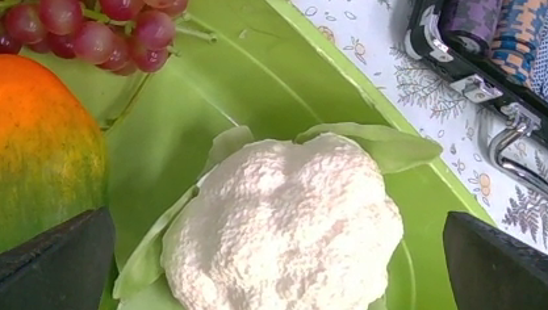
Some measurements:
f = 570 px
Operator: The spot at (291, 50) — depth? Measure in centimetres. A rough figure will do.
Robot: around 27 cm
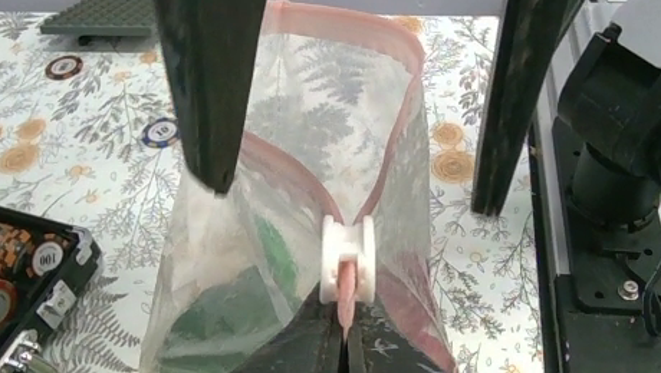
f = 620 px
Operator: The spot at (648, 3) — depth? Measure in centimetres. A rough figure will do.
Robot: around 36 cm
